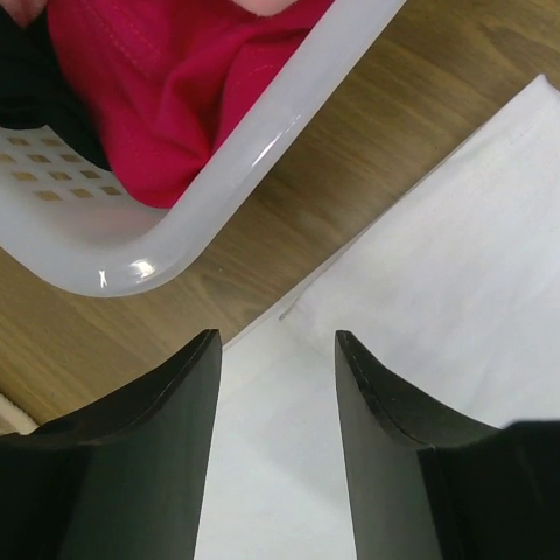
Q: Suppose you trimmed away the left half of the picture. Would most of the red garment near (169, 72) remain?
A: No
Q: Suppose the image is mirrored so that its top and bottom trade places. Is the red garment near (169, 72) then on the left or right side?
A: Left
